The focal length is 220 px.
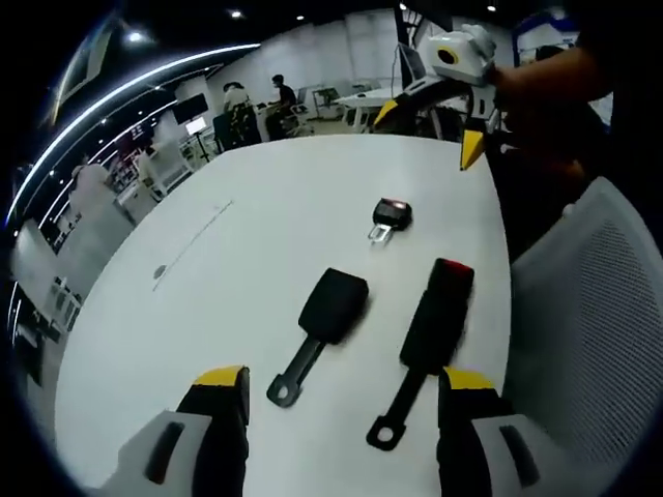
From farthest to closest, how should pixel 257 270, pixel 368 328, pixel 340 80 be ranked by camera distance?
pixel 340 80 > pixel 257 270 > pixel 368 328

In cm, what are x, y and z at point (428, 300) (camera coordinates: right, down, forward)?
(8.6, 3.8, 20.0)

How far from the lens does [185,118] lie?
1742 millimetres

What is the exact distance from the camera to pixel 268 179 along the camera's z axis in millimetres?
496

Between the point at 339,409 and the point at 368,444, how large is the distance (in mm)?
45

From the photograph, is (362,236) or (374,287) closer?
(374,287)

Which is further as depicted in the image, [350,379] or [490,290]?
[490,290]

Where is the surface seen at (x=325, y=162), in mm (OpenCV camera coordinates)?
(-37, -250, 510)

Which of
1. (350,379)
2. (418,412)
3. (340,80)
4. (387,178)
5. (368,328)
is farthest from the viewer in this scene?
(340,80)

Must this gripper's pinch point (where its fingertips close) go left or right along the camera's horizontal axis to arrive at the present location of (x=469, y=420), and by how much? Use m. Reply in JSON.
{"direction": "right", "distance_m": 0.043}

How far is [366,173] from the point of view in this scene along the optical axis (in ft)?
1.441

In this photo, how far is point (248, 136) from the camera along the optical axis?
7.418 ft

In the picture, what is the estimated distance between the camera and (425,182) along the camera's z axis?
0.391m

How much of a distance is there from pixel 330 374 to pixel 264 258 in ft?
0.641

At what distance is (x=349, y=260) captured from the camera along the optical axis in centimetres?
28.9

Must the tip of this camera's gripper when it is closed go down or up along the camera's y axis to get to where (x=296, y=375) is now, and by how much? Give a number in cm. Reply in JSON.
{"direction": "down", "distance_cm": 5.4}

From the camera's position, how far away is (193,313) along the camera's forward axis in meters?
0.265

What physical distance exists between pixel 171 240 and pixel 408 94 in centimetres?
55.4

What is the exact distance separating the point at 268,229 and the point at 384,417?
1.066 ft

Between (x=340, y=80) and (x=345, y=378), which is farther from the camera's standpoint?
(x=340, y=80)

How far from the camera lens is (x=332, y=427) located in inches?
6.33

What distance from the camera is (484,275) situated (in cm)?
23.9

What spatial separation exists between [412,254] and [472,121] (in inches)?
7.49

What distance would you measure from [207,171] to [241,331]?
2.424ft

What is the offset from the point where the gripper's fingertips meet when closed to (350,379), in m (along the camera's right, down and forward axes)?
(0.006, 0.055, 0.075)

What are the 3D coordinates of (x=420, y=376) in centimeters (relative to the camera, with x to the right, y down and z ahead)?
(7.5, 10.8, 17.7)

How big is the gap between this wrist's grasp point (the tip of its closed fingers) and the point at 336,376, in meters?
0.096
